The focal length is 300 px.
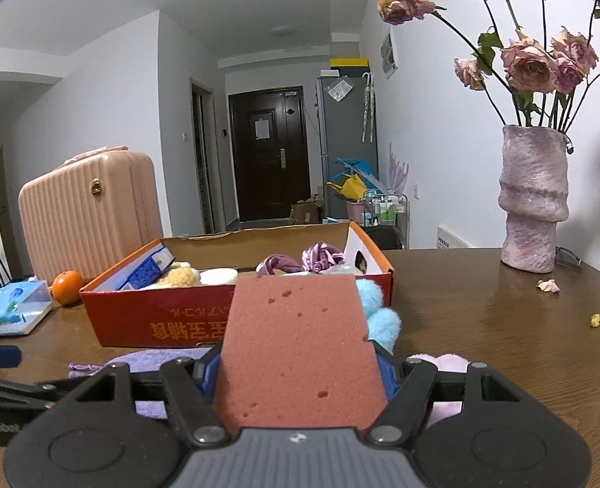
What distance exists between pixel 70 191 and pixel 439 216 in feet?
4.818

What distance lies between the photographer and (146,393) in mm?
79

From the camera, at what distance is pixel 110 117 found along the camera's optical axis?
237.9 cm

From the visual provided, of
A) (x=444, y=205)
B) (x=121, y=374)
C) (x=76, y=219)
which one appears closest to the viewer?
(x=121, y=374)

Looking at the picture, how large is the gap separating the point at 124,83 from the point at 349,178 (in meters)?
2.406

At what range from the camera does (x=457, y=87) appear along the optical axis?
0.990 metres

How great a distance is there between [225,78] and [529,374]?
5.139 meters

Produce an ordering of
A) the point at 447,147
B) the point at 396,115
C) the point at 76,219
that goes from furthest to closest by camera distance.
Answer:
the point at 396,115 > the point at 447,147 > the point at 76,219

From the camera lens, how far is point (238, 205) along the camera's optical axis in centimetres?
486.8

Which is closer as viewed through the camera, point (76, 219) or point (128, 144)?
point (76, 219)

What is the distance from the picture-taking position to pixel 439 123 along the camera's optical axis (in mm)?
1265

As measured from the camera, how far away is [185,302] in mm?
263

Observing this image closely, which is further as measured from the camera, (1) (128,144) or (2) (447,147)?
(1) (128,144)

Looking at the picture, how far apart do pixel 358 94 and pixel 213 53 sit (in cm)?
246.3

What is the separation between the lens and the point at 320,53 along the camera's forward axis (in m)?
3.900

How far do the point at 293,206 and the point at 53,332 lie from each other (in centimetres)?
406.0

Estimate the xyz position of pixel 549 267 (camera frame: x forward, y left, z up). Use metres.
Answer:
(0.384, -0.426, -0.026)

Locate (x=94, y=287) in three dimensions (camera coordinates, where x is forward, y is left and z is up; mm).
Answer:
(288, 239, -44)

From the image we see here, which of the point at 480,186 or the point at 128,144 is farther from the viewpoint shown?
the point at 128,144

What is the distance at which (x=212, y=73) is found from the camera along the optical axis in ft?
12.298

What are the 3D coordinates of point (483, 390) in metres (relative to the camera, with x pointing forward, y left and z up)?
(0.071, -0.056, -0.043)

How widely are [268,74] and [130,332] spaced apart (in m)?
4.840

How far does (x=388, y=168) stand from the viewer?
244.0 centimetres
